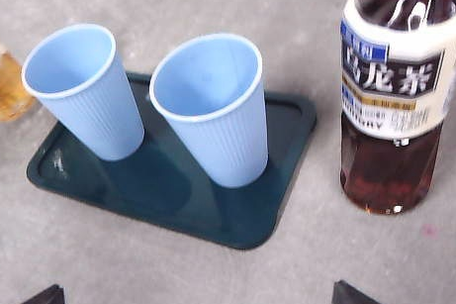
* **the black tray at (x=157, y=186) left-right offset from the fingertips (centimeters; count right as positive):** -3.7
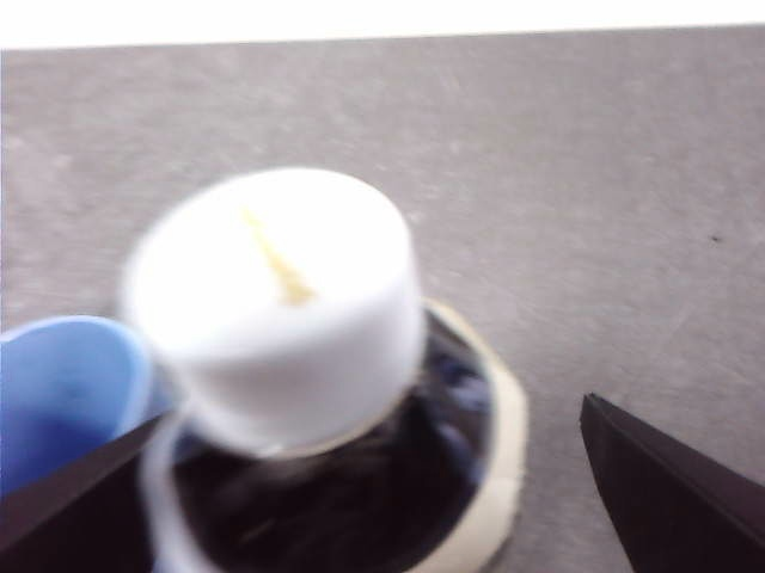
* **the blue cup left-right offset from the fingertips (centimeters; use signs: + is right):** -12.3
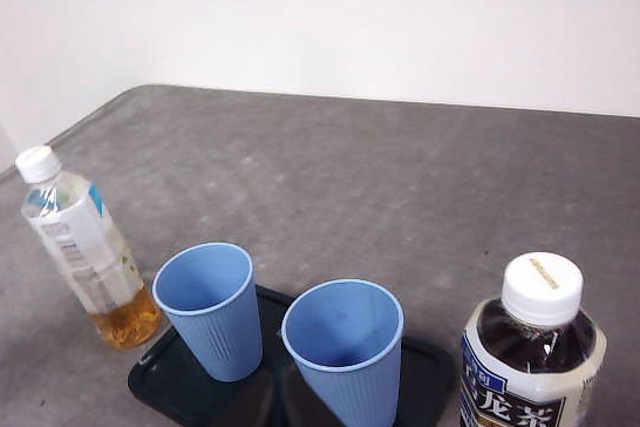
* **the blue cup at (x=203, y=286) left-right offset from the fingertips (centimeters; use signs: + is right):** -6.3
